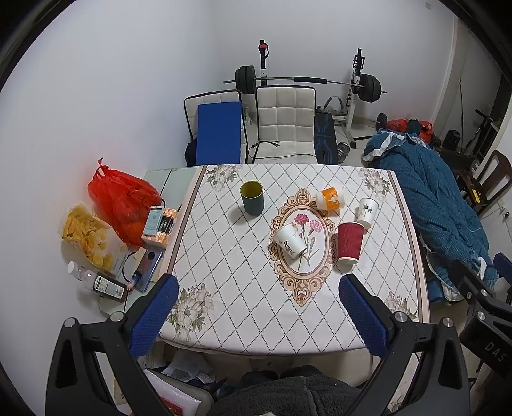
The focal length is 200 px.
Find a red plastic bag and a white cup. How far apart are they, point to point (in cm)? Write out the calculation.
Red plastic bag: at (125, 197), depth: about 58.3 cm
White cup: at (287, 237), depth: about 56.0 cm
Offset in the image plane: about 57.2 cm
Depth offset = 58.3 - 56.0 = 2.3 cm
Distance = sqrt(offset in the image plane^2 + depth offset^2) = sqrt(57.2^2 + 2.3^2) = 57.2 cm
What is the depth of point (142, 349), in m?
0.067
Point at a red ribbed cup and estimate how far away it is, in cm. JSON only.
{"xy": [351, 233], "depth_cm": 53.3}
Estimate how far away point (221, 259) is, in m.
0.608
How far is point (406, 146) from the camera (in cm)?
133.6
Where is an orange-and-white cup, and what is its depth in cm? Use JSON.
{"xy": [329, 200], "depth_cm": 61.9}
